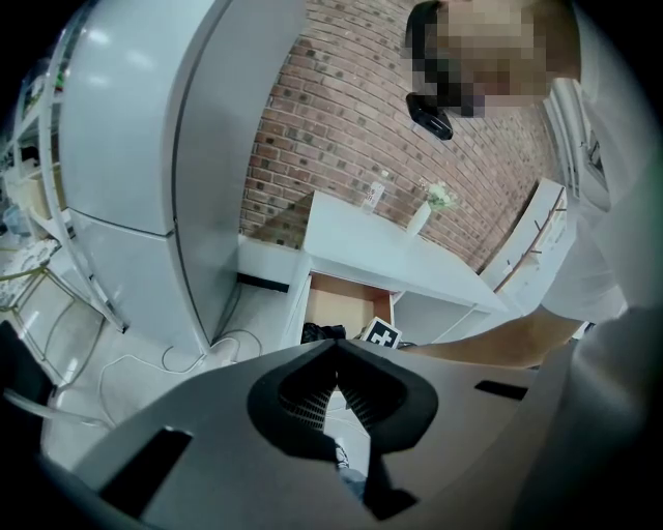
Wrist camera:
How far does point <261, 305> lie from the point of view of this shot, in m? In camera coordinates, point <261, 305> has a depth of 0.941 meters.
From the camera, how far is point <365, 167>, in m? The distance from the camera to point <365, 167> is 0.715 meters.
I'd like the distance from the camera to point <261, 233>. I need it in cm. Point <261, 233> has a depth from the camera of 87.8 centimeters.
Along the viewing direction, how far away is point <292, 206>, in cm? Point <292, 206> has a depth from the camera of 80.5 centimeters.
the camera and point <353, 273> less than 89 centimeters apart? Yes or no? yes
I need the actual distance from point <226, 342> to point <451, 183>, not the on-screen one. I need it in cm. The distance separating point <226, 342> and point <451, 183> is roughly 158.3 centimeters.
